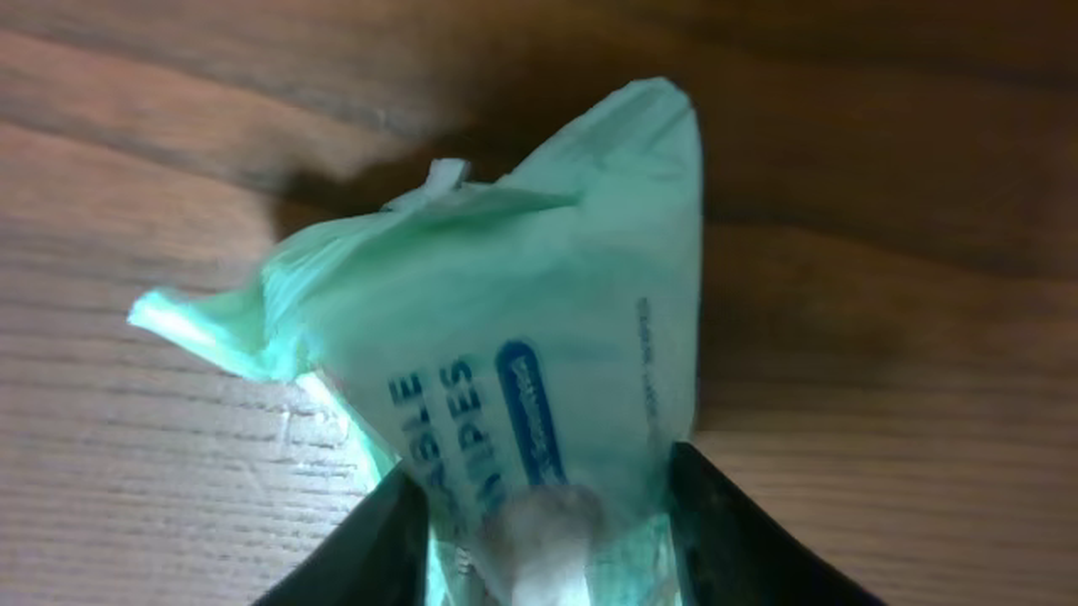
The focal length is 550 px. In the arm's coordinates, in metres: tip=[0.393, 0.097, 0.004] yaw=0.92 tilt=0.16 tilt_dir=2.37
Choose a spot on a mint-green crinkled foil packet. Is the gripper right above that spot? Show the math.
Mint-green crinkled foil packet: pixel (480, 310)
Where the gripper would land: (532, 500)
Error right in the picture ≈ -0.008 m
Error up in the picture ≈ 0.035 m
Picture right, in the arm's axes = (cos(yaw), sin(yaw)) = (cos(0.92), sin(0.92)) = (0.606, 0.796)
Picture up, in the arm's axes = (-sin(yaw), cos(yaw)) = (-0.796, 0.606)
Move = error right × picture right + error up × picture up = -0.008 × (0.606, 0.796) + 0.035 × (-0.796, 0.606) = (-0.033, 0.015) m
New position = tip + move = (0.393, 0.097) + (-0.033, 0.015) = (0.360, 0.112) m
Length of the move = √((-0.033)² + 0.015²) = 0.036 m
Lined up (within 0.02 m)? 0.036 ≥ 0.02, so no
